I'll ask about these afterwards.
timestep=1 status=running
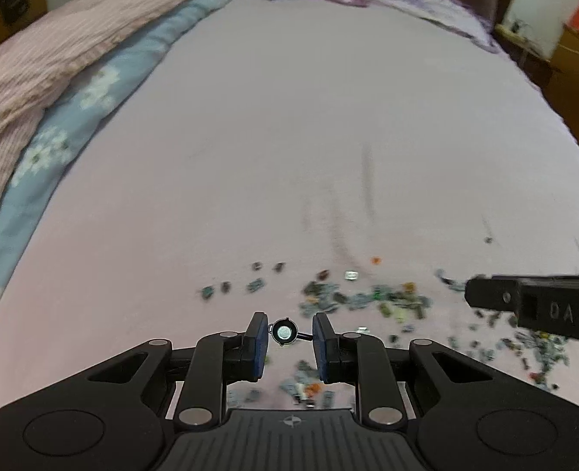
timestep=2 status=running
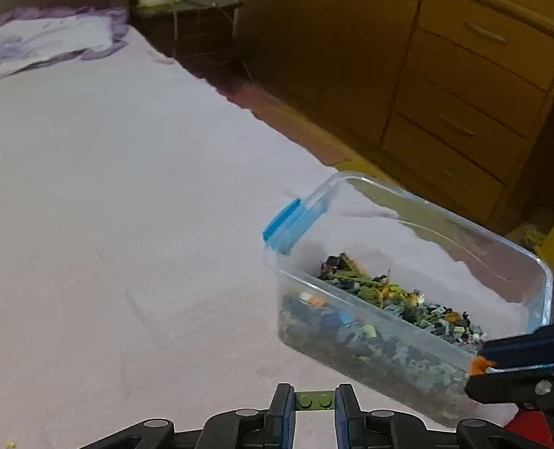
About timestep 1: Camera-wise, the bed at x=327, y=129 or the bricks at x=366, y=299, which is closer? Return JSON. {"estimate": "bricks"}
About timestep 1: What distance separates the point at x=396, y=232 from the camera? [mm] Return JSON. {"estimate_mm": 380}
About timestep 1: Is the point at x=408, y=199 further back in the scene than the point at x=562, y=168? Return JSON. {"estimate": false}
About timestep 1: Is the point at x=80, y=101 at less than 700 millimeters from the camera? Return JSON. {"estimate": true}
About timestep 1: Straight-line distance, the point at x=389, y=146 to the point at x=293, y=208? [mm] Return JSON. {"estimate_mm": 216}
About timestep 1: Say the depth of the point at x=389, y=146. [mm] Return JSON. {"estimate_mm": 485}
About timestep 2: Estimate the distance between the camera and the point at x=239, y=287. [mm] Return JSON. {"estimate_mm": 522}
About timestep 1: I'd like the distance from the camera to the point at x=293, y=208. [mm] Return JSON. {"estimate_mm": 384}
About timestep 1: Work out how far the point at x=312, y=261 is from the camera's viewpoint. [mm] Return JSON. {"estimate_mm": 343}
